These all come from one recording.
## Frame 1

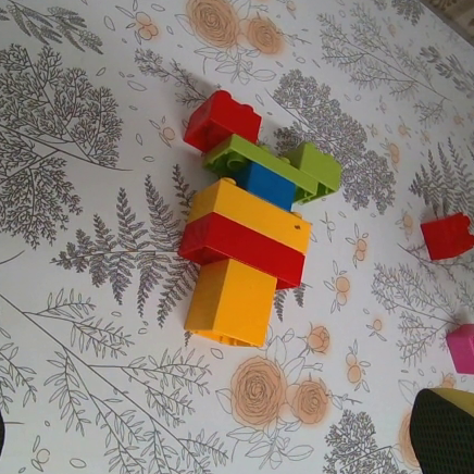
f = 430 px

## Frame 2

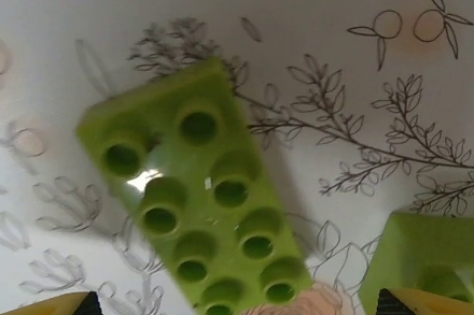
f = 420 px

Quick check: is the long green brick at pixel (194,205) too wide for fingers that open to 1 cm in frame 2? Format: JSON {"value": true}
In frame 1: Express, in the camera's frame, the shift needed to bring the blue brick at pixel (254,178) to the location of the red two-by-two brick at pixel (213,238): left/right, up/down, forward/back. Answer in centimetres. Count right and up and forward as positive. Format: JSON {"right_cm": -2.4, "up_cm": -3.4, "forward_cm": -1.9}
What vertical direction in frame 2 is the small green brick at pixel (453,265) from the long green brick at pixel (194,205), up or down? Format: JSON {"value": "down"}
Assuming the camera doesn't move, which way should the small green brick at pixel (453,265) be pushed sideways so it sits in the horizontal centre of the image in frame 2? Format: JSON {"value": "left"}
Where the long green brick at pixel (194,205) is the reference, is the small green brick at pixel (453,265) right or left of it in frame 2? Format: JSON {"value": "right"}
